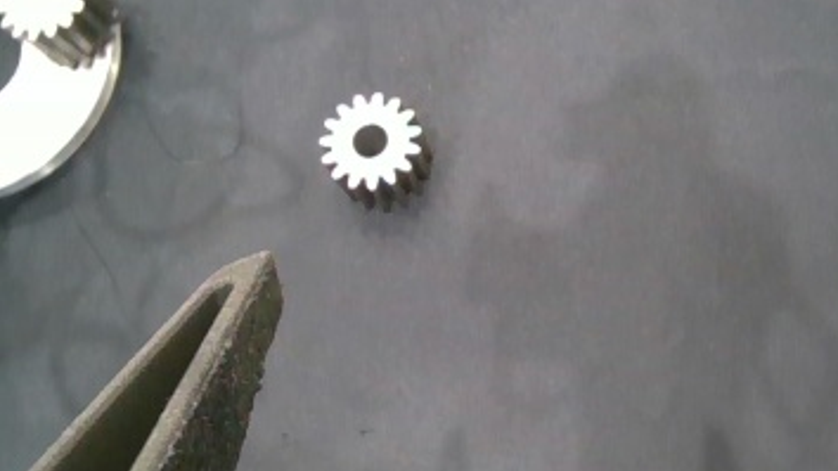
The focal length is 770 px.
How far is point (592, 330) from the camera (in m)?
0.315
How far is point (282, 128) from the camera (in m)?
0.345
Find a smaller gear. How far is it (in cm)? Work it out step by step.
Location: (375, 143)
Endpoints: (335, 178), (413, 121)
Size in the image = sqrt((413 - 335)^2 + (178 - 121)^2) = 97 px
True size: about 3.9 cm
Distance = focal length * true size / size in the image = 770 * 3.9 / 97 = 31.0 cm
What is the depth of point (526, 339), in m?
0.316
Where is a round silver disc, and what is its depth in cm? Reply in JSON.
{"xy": [31, 121], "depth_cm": 34.6}
